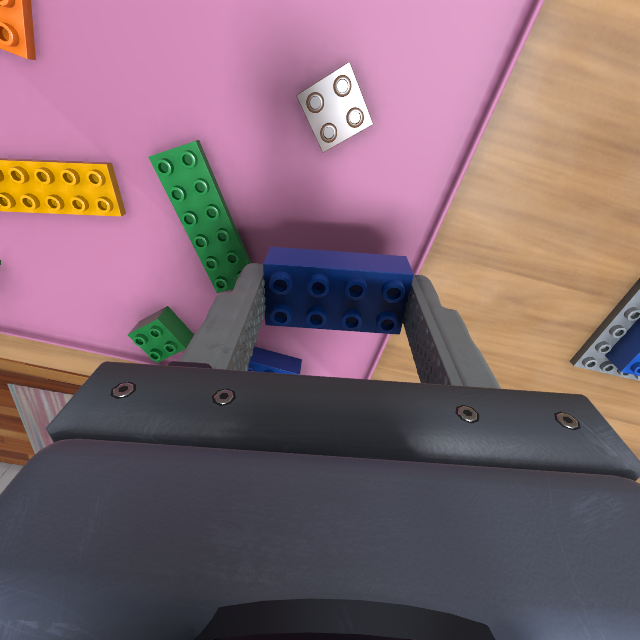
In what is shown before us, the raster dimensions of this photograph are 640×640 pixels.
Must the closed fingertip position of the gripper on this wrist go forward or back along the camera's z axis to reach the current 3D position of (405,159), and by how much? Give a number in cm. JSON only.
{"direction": "forward", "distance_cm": 4.3}

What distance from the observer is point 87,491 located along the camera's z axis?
5.3 cm

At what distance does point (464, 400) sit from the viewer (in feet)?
0.245

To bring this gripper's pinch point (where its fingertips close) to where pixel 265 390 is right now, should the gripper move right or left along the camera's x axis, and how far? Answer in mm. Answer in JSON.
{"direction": "left", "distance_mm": 19}

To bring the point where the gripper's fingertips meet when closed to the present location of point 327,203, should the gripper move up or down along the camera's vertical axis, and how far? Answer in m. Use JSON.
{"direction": "up", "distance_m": 0.060}

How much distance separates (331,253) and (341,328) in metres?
0.035

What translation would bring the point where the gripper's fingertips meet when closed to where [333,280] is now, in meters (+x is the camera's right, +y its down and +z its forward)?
(-0.002, -0.002, -0.015)

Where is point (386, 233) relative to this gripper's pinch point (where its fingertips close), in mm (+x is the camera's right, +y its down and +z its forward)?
(37, -43, 68)

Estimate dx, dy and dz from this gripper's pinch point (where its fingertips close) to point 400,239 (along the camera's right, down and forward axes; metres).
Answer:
(0.047, -0.039, 0.070)

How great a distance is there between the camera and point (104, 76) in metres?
0.189

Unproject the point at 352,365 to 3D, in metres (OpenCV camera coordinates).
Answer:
(0.028, 0.039, 0.296)

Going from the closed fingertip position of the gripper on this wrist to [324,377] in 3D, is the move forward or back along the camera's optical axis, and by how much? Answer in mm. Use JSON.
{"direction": "back", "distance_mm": 85}

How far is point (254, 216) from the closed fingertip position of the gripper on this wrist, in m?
0.098

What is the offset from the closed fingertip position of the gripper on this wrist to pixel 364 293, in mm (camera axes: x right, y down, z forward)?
(11, 4, -17)

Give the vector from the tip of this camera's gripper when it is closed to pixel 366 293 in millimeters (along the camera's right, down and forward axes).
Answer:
(12, 4, -16)

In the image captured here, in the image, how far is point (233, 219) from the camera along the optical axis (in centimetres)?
23.0

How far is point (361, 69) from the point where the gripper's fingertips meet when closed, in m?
0.120

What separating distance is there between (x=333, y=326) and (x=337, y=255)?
3.3 centimetres

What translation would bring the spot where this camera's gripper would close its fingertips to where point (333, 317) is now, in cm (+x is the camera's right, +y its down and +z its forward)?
(-0.1, 1.4, -0.5)

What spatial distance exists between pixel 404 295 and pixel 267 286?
60 millimetres
